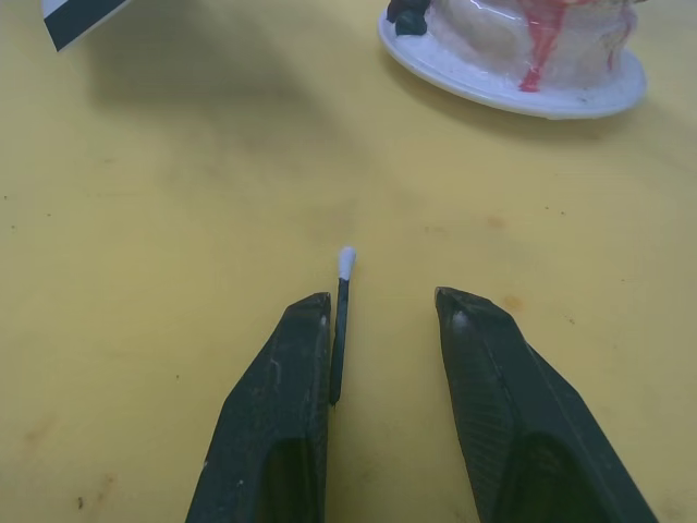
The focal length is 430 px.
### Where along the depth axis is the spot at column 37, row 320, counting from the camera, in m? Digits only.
0.097

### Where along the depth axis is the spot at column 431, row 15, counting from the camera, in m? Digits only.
0.186

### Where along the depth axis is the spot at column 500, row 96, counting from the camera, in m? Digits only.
0.162

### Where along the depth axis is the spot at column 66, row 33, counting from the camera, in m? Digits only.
0.129

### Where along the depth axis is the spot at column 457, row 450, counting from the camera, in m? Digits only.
0.088

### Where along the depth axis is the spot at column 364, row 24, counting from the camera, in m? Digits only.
0.222

